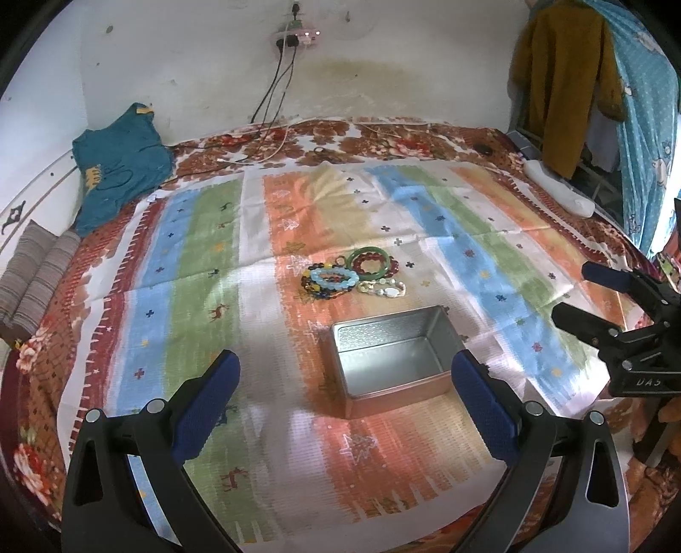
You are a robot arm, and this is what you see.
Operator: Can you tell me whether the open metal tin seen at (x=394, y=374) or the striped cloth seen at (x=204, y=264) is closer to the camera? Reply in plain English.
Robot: Looking at the open metal tin seen at (x=394, y=374) and the striped cloth seen at (x=204, y=264), what sits nearer the lens is the open metal tin.
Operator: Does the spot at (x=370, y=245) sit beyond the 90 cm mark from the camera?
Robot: No.
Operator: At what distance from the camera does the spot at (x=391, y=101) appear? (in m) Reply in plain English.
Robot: The spot at (x=391, y=101) has a depth from the camera of 0.950 m.
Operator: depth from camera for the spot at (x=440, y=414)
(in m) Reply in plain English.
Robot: Along the camera's viewing axis, the spot at (x=440, y=414) is 0.268 m out.
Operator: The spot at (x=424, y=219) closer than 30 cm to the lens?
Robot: No.
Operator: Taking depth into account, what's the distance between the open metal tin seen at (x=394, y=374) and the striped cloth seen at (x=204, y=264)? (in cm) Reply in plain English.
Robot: The estimated distance from the striped cloth seen at (x=204, y=264) to the open metal tin seen at (x=394, y=374) is 36.7 cm.
